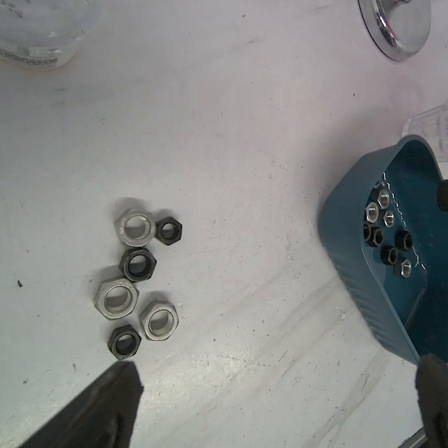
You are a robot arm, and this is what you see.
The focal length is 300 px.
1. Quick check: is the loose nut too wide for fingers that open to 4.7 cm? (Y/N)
N
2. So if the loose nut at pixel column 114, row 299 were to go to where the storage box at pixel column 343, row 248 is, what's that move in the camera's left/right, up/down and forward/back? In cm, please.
17.7 cm to the right, then 2.1 cm up, then 8.1 cm forward
